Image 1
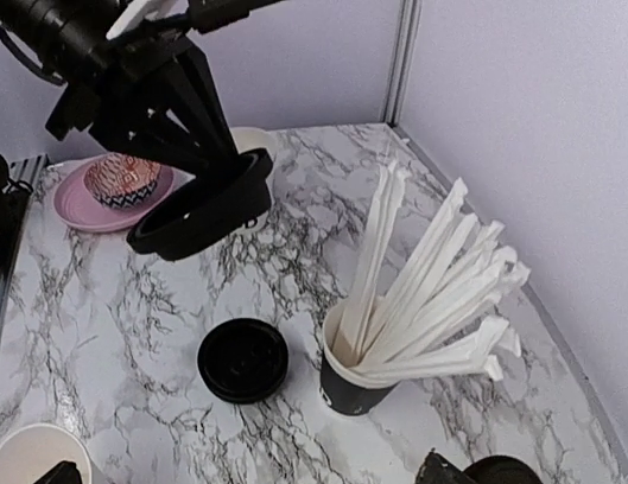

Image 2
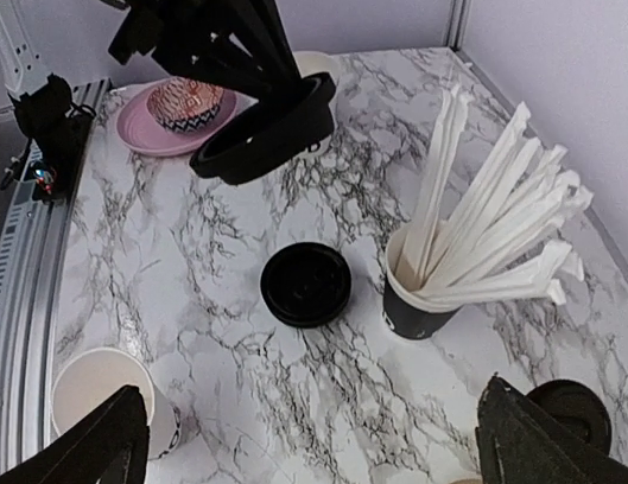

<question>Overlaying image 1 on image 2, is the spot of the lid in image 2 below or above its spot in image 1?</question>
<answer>above</answer>
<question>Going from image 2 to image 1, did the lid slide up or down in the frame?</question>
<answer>down</answer>
